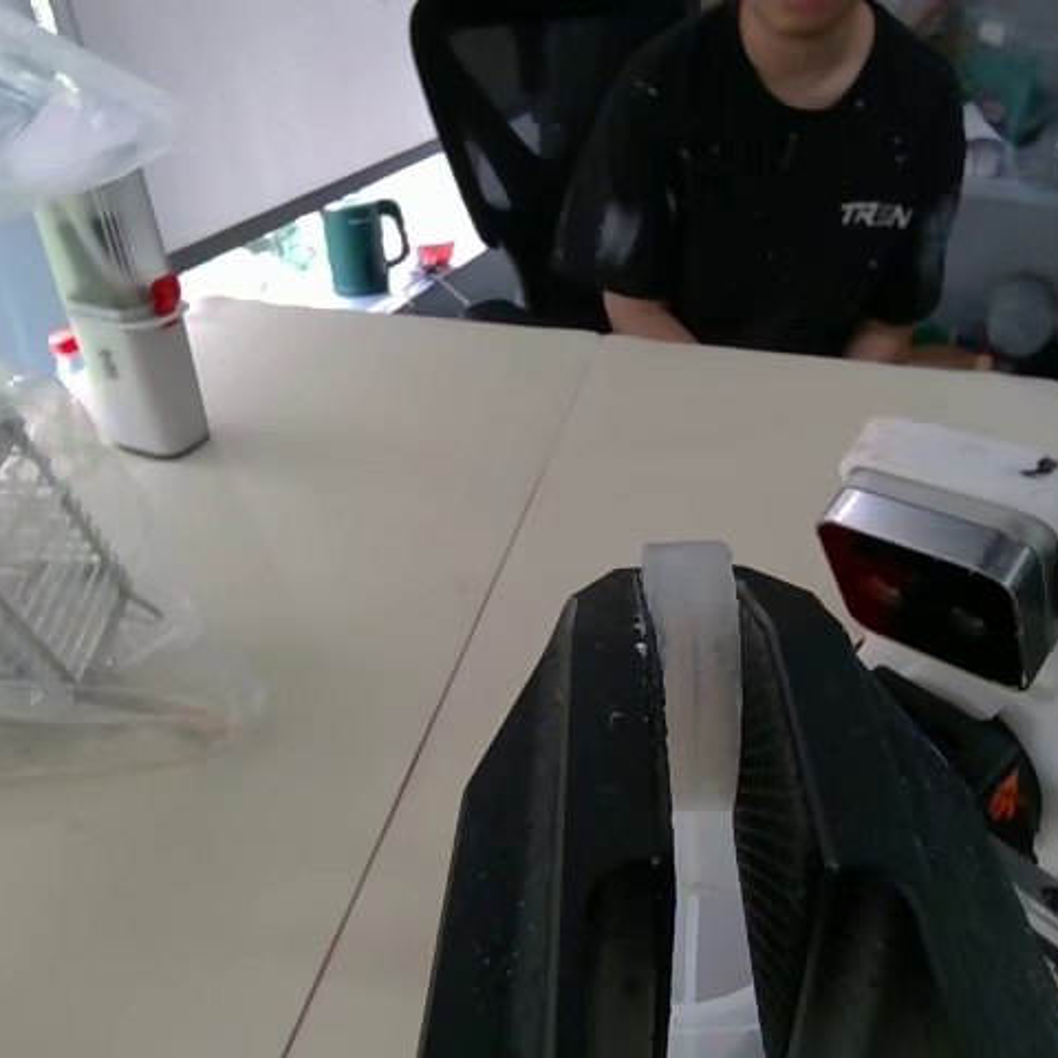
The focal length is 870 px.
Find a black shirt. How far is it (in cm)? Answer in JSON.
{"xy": [783, 225], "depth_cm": 91.8}
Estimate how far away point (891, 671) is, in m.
0.20
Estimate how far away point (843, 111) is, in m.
0.88
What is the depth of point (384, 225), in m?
1.62
